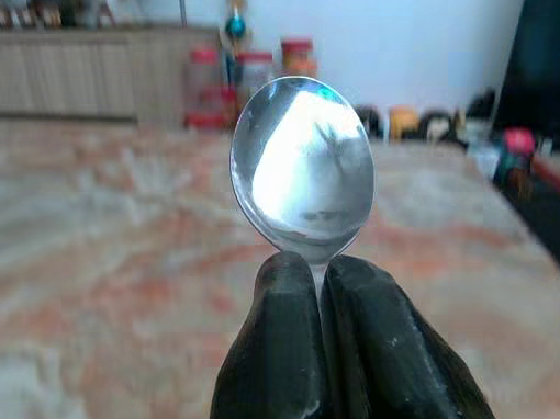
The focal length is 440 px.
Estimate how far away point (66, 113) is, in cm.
105.7
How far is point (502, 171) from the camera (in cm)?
111.7
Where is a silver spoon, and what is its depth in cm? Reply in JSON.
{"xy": [302, 168], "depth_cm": 12.4}
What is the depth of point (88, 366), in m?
0.270
